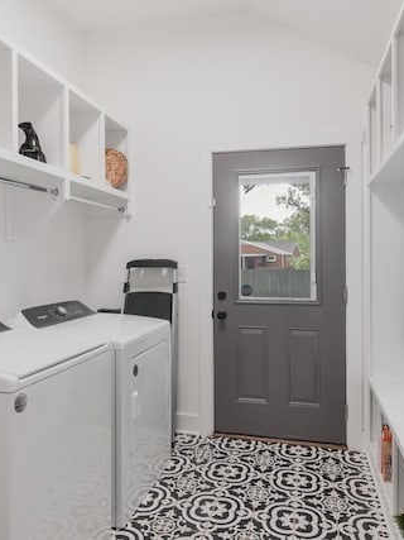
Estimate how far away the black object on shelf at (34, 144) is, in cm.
227.3
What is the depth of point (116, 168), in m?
3.16
